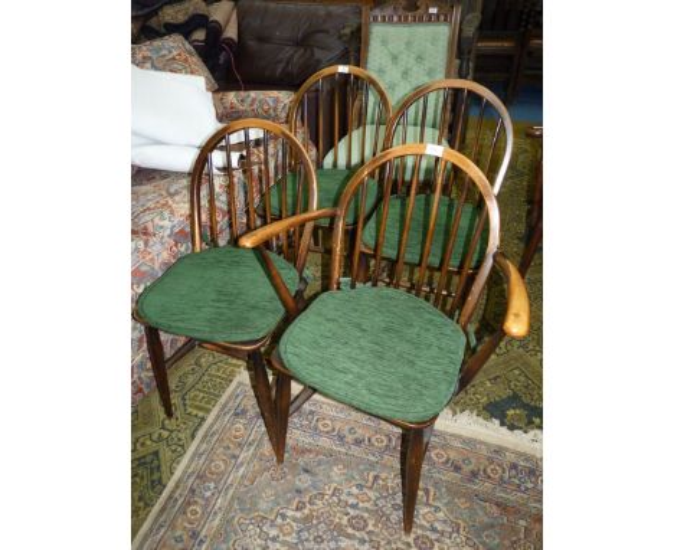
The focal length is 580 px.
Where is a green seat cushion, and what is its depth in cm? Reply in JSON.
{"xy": [376, 352], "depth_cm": 128.6}
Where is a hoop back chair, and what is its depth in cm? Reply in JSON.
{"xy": [389, 317], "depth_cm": 138.6}
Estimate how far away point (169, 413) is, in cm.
169.3
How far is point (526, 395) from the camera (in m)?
1.80
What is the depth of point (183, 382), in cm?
182.1
